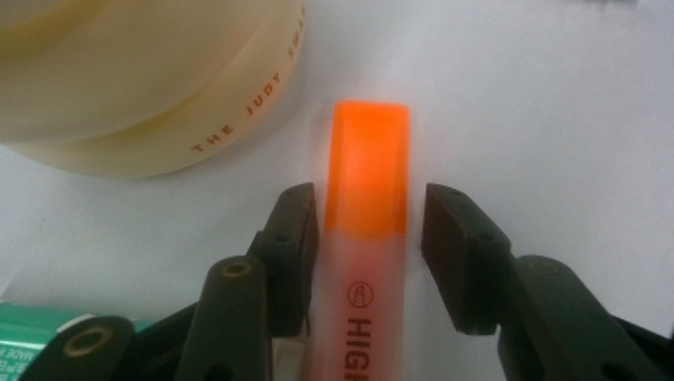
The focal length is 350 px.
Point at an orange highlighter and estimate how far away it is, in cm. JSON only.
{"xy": [366, 183], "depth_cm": 8.7}
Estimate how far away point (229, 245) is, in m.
0.11
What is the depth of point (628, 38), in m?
0.13
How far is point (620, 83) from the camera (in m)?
0.12
